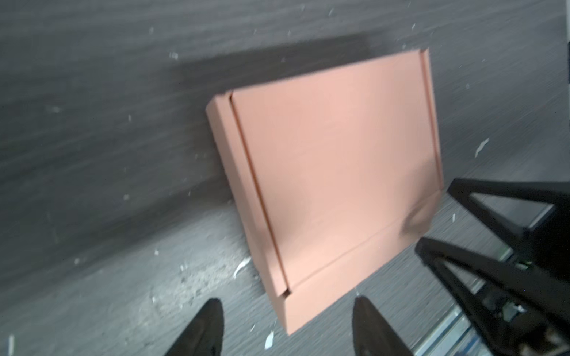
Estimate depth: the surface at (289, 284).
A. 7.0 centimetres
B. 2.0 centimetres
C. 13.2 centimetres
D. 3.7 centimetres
C
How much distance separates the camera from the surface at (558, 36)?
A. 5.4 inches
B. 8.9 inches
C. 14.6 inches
C
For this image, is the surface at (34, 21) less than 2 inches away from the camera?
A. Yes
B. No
B
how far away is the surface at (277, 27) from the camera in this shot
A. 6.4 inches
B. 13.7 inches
A
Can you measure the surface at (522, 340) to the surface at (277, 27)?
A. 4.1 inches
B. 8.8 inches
B
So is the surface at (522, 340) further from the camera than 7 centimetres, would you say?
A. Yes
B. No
A
